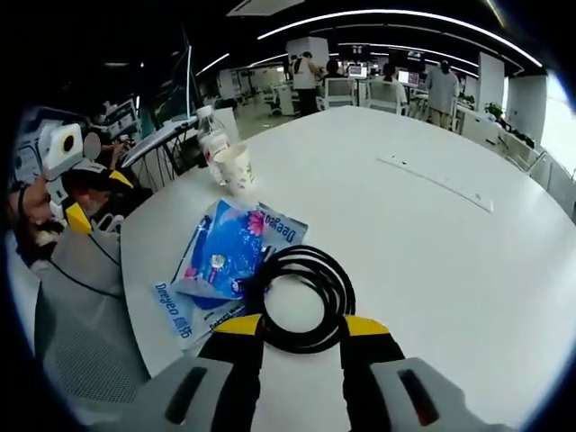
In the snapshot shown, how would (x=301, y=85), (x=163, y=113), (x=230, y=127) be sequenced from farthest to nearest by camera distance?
(x=301, y=85), (x=163, y=113), (x=230, y=127)

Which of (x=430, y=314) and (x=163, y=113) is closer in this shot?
(x=430, y=314)

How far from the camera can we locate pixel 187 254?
228 millimetres

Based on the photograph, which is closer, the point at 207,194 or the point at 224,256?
the point at 224,256

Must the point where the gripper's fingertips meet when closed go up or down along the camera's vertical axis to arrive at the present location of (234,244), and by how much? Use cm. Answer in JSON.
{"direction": "up", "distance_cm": 3.1}

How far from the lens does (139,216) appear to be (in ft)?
1.24

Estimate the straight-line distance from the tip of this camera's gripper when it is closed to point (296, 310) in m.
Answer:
0.07

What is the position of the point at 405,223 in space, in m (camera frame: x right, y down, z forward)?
(0.161, -0.003, 0.252)

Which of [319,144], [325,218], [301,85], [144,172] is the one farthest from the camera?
[301,85]

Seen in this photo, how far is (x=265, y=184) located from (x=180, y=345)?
311mm

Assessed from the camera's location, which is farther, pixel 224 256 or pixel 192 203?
pixel 192 203

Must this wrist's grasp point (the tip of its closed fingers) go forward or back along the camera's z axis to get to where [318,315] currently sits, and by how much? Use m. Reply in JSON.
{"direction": "forward", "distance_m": 0.052}

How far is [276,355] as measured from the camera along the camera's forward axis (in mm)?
153

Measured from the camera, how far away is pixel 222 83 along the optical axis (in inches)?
144.30

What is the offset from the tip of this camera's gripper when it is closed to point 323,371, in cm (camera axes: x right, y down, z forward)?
(1.3, 8.0, 1.0)

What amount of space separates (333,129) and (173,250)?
586 millimetres

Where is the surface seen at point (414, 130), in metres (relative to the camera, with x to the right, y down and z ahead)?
(0.442, -0.359, 0.553)

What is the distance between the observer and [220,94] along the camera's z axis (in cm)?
382.1

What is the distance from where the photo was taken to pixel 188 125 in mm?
440

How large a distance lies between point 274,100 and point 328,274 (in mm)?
4559

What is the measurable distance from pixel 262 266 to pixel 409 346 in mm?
180

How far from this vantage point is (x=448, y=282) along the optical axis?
174 millimetres

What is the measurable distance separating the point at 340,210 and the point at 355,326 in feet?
0.71

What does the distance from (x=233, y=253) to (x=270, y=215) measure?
0.242 ft

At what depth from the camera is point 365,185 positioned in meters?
0.33

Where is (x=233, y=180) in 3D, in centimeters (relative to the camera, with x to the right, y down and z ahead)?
(-11.5, -8.2, 32.1)

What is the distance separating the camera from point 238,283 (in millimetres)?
199
